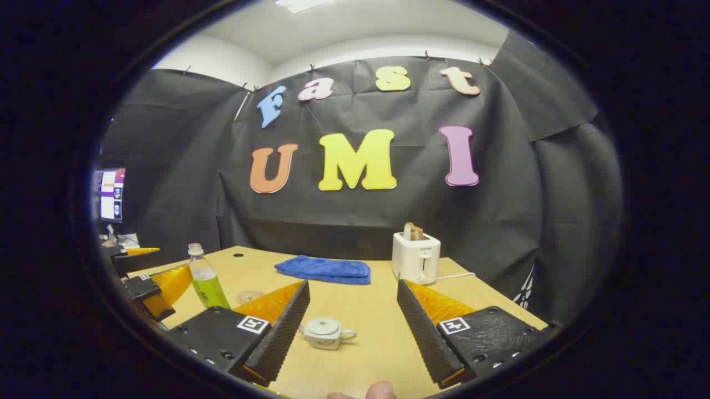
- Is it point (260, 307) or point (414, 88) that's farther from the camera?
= point (414, 88)
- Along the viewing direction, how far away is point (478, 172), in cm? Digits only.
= 61.2
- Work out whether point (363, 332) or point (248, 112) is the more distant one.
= point (248, 112)
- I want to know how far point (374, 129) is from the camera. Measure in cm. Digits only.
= 74.8
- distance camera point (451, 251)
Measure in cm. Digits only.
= 69.6
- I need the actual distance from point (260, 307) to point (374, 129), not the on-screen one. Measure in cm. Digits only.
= 82.5
